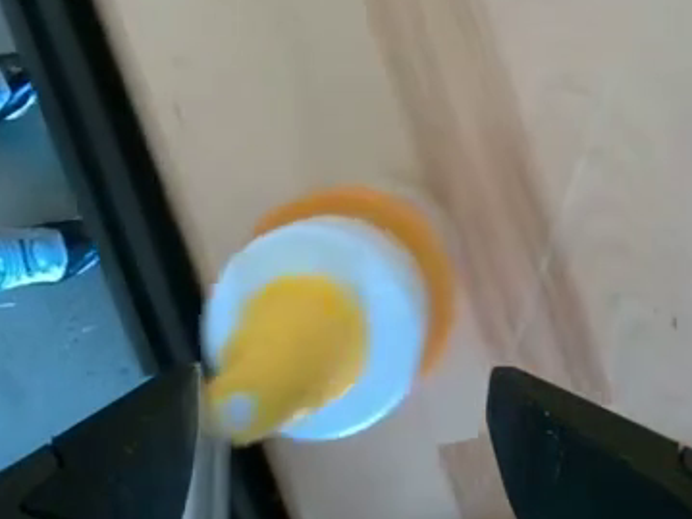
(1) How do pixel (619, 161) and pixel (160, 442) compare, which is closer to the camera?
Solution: pixel (160, 442)
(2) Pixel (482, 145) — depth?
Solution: roughly 6.3 inches
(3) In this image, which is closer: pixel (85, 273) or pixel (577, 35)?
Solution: pixel (577, 35)
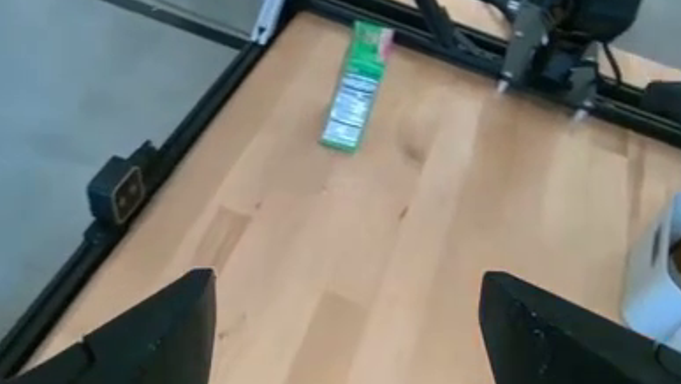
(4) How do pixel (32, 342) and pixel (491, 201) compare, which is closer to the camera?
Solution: pixel (32, 342)
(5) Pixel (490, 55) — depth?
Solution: roughly 31.4 inches
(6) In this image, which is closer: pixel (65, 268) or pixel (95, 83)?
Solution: pixel (65, 268)
